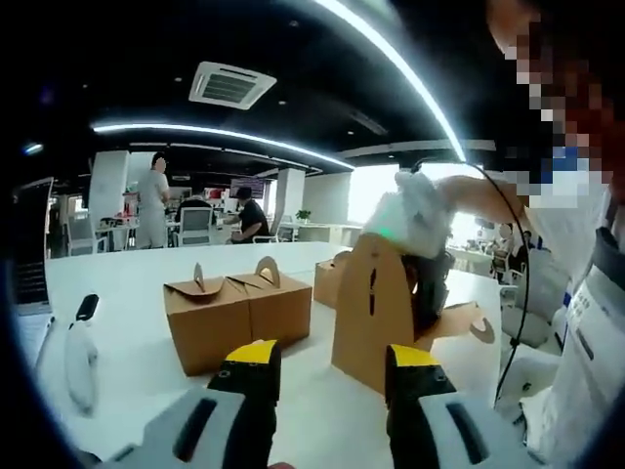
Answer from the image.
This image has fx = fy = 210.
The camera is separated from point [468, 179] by 21.3 centimeters.
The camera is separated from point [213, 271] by 55.2 centimeters.
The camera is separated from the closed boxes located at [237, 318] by 20.8 centimeters.
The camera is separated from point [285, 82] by 191.2 centimeters.
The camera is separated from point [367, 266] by 17.8 centimeters.
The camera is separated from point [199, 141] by 343.2 centimeters.
